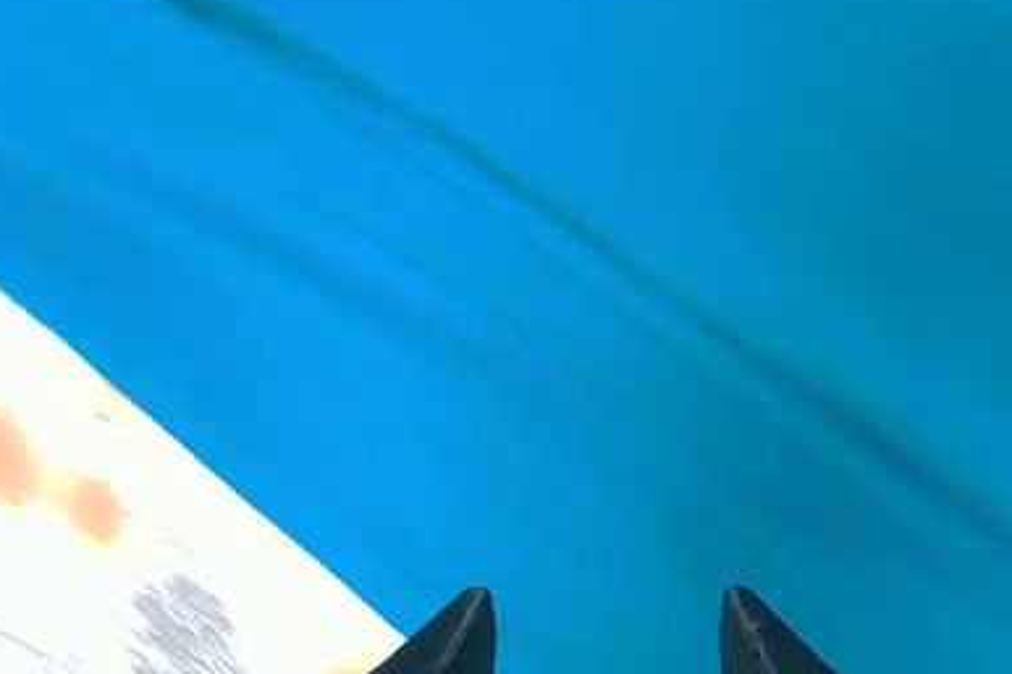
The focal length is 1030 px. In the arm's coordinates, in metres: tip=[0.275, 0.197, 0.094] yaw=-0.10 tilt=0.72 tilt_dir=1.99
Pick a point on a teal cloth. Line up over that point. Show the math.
Teal cloth: at (627, 226)
Going straight down, the gripper lands at: (761, 475)
Offset right in the image: about -0.029 m
Offset up in the image: about 0.052 m
Image right, in the arm's axes = (cos(yaw), sin(yaw)) = (cos(-0.10), sin(-0.10)) = (0.995, -0.100)
Image up, in the arm's axes = (-sin(yaw), cos(yaw)) = (0.100, 0.995)
Move = offset right * image right + offset up * image up = -0.029 * (0.995, -0.100) + 0.052 * (0.100, 0.995) = (-0.024, 0.055) m
Target = tip + move = (0.275, 0.197) + (-0.024, 0.055) = (0.251, 0.252) m
Length of the move = sqrt((-0.024)^2 + 0.055^2) = 0.060 m
Already lined up (within 0.02 m)? 0.060 >= 0.02, so no
